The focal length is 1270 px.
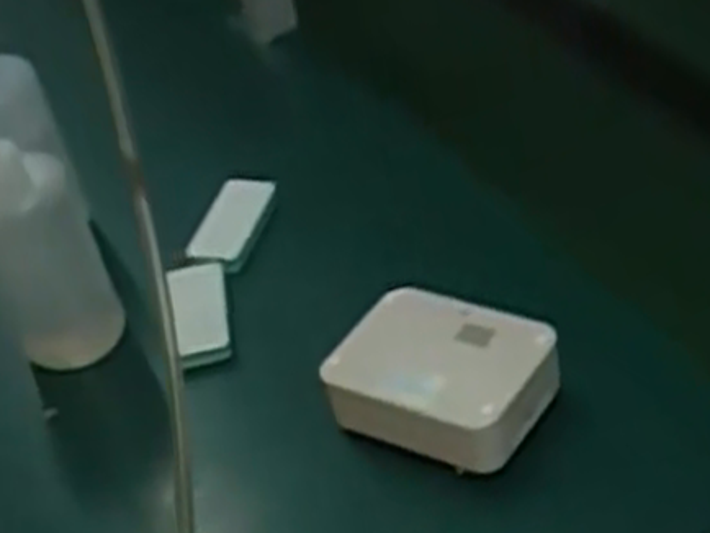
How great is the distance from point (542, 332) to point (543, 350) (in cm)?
1.1

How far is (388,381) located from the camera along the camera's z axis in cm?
75.0

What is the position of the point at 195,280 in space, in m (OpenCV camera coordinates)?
(-0.112, 0.011, 0.915)

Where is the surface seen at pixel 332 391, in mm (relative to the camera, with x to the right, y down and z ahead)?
(-13, 75, 757)

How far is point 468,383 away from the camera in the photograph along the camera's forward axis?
2.413ft

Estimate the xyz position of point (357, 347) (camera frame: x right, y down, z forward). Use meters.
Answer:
(0.002, 0.049, 0.773)

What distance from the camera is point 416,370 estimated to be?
747 millimetres

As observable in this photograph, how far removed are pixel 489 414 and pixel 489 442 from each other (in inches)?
0.64

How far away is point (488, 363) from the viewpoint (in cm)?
74.8

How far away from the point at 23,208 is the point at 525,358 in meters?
0.318

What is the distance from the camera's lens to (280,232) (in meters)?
0.918

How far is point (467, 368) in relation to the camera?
74.6 centimetres

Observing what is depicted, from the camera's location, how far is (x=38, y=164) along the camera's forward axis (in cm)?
84.1

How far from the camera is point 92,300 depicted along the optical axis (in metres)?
0.917

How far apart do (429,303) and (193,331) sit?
217 millimetres

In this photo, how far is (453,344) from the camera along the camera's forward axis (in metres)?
0.758
